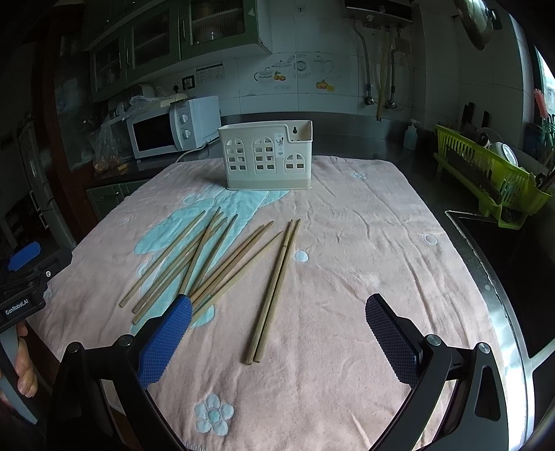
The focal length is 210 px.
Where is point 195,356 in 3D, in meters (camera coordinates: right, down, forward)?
(-0.084, 0.125, 0.185)

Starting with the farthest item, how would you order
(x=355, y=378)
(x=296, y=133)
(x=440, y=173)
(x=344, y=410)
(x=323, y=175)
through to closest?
1. (x=440, y=173)
2. (x=323, y=175)
3. (x=296, y=133)
4. (x=355, y=378)
5. (x=344, y=410)

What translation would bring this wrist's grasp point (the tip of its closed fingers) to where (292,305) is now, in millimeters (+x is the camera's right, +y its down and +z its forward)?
(17, 42, 105)

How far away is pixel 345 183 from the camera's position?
1.560ft

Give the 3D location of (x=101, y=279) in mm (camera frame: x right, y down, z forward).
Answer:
(-296, 73, 267)

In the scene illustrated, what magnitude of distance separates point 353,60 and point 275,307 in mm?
1222

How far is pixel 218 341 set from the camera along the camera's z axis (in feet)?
0.656

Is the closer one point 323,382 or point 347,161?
point 323,382

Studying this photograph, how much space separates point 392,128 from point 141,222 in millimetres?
1246

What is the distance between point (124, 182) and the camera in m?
0.837

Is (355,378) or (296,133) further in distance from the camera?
(296,133)

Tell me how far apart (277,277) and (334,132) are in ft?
3.482

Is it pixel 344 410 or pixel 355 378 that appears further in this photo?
pixel 355 378

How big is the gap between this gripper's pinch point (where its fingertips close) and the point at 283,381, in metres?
0.103

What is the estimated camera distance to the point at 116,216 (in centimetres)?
43.0

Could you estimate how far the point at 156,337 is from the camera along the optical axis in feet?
0.227

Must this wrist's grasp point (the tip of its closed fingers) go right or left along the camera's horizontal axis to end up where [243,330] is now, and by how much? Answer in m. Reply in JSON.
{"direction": "left", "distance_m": 0.036}

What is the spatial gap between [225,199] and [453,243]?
48.0 cm

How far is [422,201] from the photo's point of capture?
41.1 centimetres

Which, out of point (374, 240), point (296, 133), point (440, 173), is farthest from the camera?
point (440, 173)

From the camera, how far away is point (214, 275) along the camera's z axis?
0.876ft

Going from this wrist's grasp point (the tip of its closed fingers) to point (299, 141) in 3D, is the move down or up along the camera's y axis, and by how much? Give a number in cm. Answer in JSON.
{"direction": "up", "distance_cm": 22.4}

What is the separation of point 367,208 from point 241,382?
356 millimetres

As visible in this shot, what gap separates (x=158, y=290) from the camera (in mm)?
248

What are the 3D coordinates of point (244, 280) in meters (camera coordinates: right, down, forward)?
(-0.041, 0.057, 0.266)

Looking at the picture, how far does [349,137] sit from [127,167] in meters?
1.199

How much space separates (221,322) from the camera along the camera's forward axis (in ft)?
0.720
